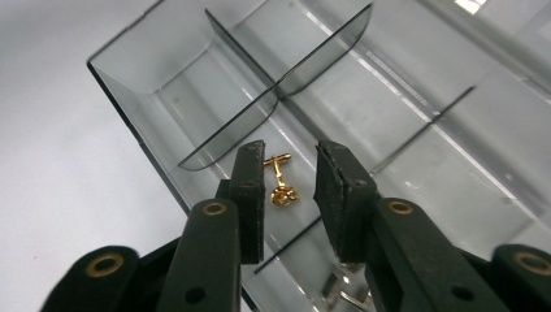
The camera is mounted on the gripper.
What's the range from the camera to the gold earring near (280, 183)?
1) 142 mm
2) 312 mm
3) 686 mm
1) 142 mm
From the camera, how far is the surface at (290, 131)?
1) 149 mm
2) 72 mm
1) 149 mm
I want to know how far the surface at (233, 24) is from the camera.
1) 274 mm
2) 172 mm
2) 172 mm
